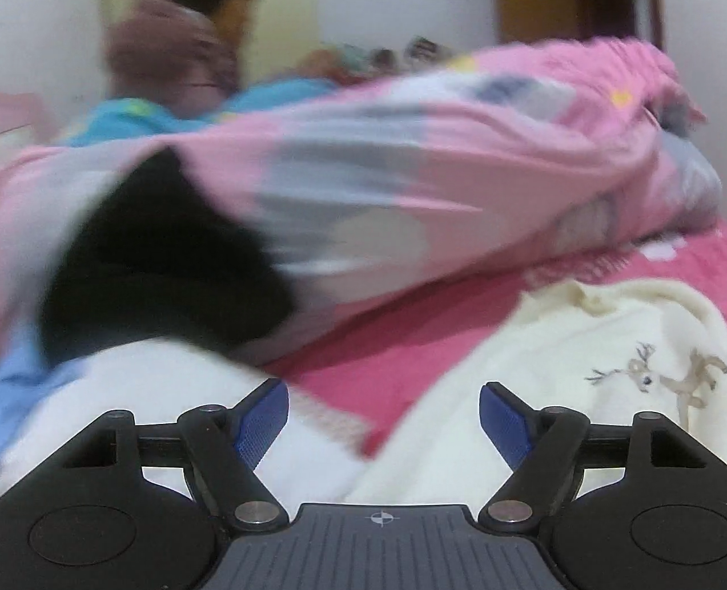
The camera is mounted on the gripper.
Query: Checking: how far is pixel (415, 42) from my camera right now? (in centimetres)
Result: It's roughly 204.0 centimetres from the lens.
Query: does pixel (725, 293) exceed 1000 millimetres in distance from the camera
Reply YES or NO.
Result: NO.
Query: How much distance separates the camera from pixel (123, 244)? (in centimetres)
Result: That's 35.7 centimetres.
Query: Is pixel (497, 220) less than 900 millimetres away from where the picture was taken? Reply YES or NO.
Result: YES.
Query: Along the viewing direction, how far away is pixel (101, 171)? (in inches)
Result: Somewhere near 14.4 inches.
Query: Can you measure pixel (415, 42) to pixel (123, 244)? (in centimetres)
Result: Roughly 220.9 centimetres in a straight line.
